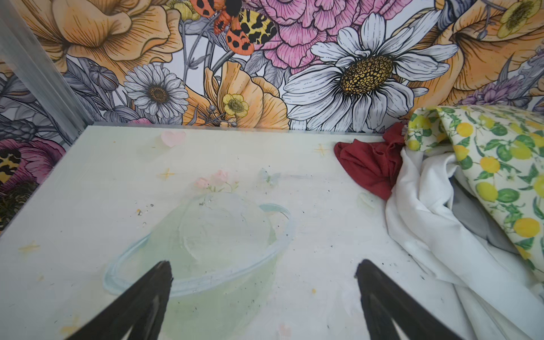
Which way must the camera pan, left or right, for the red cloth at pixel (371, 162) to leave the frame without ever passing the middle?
left
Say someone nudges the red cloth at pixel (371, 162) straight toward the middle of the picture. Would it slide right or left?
left
